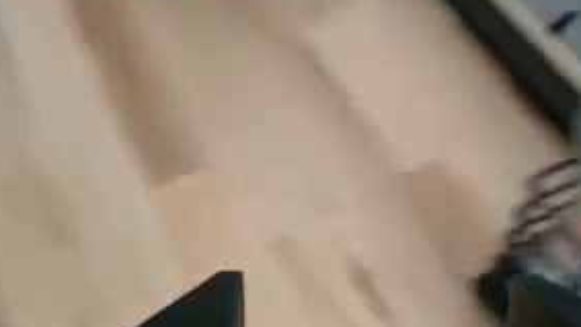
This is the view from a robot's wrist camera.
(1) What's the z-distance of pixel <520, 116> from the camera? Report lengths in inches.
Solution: 15 inches
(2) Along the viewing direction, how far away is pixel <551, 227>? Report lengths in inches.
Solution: 10 inches
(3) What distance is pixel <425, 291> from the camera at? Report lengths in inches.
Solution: 13 inches
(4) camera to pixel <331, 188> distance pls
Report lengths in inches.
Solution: 15 inches
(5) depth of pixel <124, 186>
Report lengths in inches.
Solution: 15 inches
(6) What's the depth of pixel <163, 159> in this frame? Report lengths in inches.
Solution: 15 inches
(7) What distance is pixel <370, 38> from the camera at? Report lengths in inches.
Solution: 17 inches
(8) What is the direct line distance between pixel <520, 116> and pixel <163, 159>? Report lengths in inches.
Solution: 8 inches
